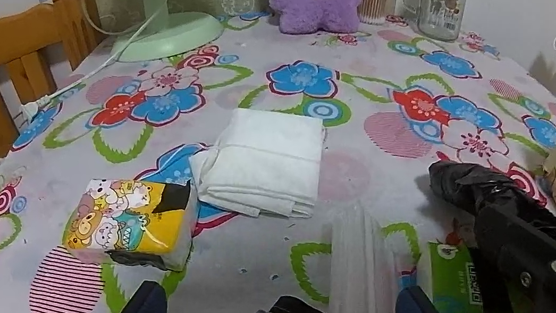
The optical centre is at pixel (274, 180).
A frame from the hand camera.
In meters, what is the displacement from the camera's optical center to the yellow cartoon tissue pack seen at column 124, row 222? Use the axes x right, y down, z forward.
Answer:
[-0.085, 0.014, 0.163]
